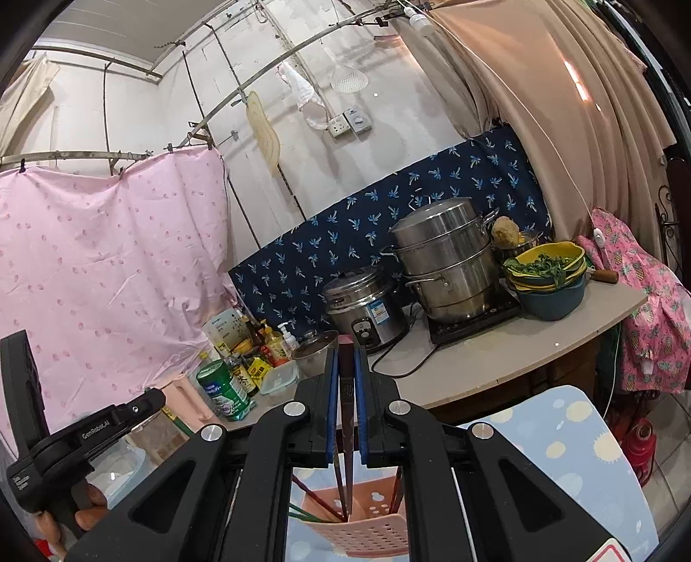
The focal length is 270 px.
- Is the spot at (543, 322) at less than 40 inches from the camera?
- Yes.
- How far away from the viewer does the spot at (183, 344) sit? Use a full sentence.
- The range from the camera to the spot at (183, 344) is 34.9 inches.
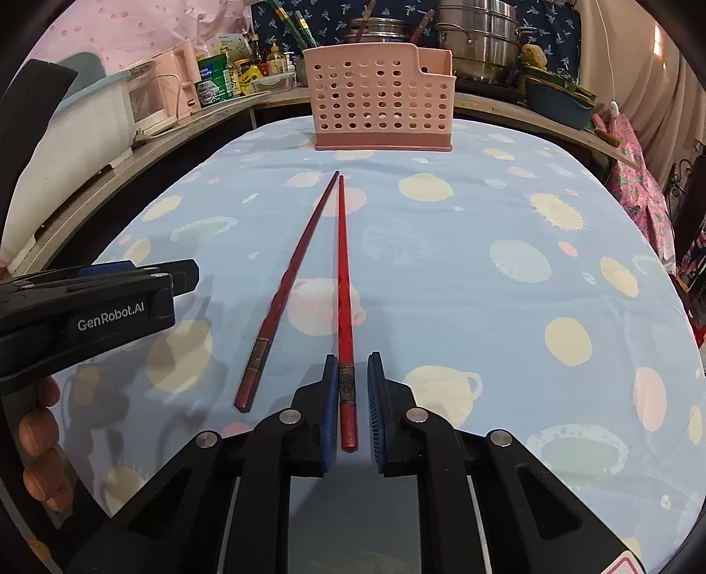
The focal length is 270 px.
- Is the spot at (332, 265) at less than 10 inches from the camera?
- Yes.
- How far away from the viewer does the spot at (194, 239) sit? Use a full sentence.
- The range from the camera to the spot at (194, 239) is 8.4 inches.
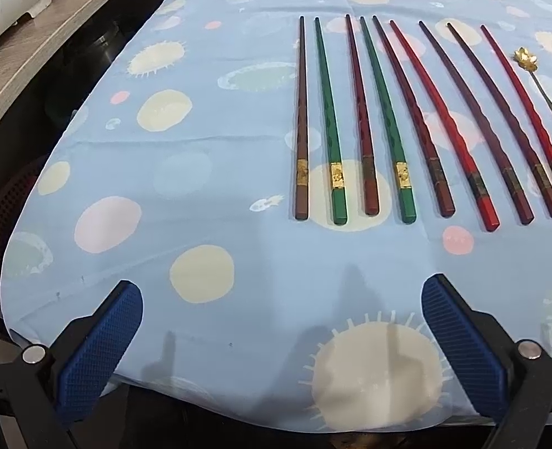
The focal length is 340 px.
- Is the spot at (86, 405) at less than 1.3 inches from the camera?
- No.
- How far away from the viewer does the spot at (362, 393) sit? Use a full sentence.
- The range from the camera to the spot at (362, 393) is 5.6 inches.
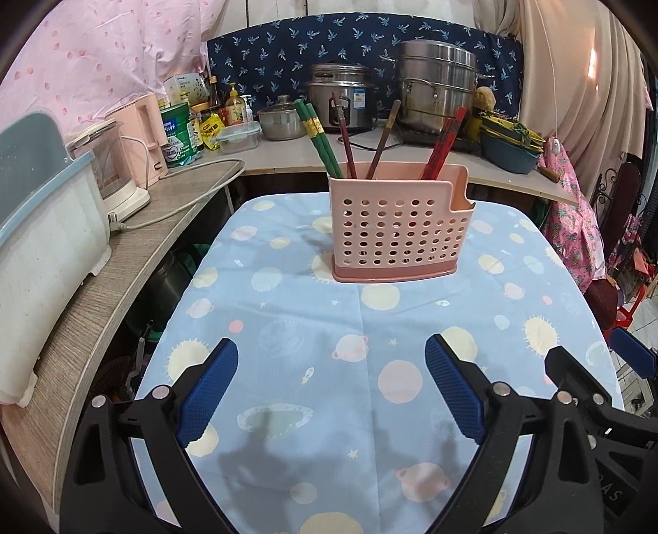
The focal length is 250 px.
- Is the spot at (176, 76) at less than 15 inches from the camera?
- No.
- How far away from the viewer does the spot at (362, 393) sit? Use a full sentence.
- The range from the camera to the spot at (362, 393) is 9.0 inches.
